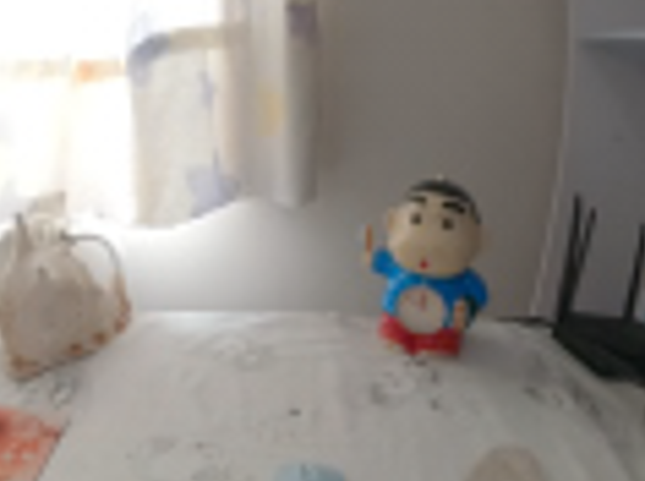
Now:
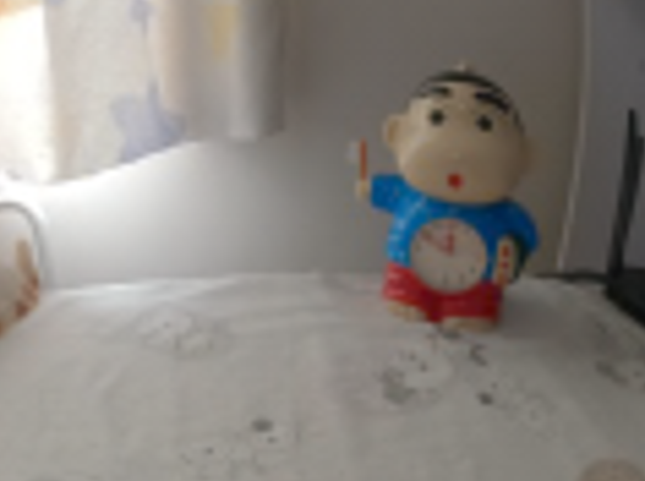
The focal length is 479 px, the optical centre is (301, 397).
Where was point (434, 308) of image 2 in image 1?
[411, 344]
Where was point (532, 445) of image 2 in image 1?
[459, 434]
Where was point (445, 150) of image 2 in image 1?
[419, 242]
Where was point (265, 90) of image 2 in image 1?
[302, 168]
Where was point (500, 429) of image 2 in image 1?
[439, 423]
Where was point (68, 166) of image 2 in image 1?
[149, 217]
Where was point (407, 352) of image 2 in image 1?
[388, 373]
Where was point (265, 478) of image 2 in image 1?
[295, 440]
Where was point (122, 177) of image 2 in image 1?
[192, 229]
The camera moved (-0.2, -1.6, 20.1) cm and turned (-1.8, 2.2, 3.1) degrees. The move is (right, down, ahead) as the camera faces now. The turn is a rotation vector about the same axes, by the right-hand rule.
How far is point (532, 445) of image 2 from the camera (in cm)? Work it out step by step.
Match in image 1: (459, 434)
Lens distortion: too large to triangulate
Depth ≈ 27.7 cm
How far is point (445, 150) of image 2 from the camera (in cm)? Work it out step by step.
Match in image 1: (419, 242)
Lens distortion: too large to triangulate
Depth ≈ 30.4 cm
